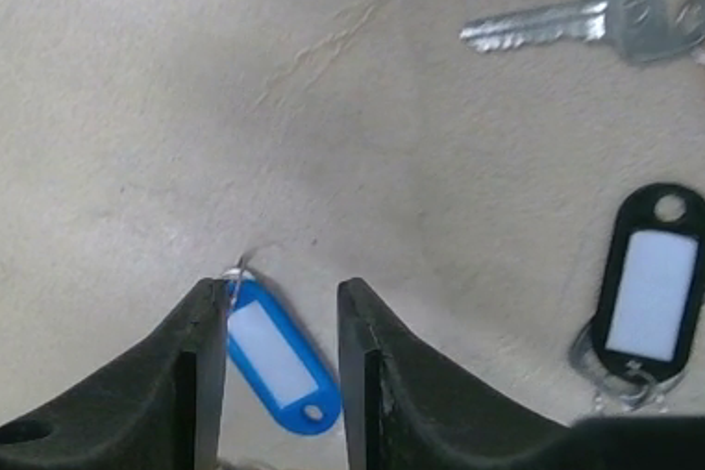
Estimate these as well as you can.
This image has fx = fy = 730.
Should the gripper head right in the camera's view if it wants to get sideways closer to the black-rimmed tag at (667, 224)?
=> yes
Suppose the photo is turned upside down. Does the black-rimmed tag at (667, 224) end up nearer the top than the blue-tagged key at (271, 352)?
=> no
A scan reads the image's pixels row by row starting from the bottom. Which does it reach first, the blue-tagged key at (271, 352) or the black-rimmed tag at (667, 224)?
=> the blue-tagged key
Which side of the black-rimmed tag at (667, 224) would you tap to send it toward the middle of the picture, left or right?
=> right
